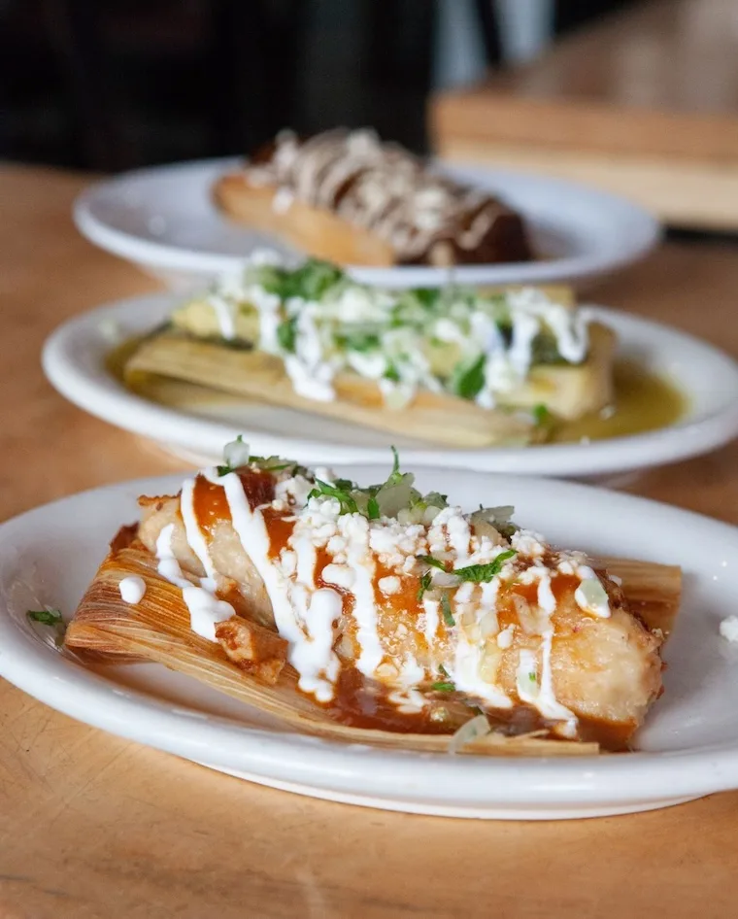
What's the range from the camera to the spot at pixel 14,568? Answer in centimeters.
45.9 cm

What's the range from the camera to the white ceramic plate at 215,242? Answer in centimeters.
90.9 cm

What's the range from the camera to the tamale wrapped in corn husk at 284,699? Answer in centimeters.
42.3 cm

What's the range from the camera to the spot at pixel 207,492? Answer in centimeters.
45.5 cm

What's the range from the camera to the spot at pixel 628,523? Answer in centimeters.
49.6 cm

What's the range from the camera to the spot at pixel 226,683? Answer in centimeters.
42.7 cm

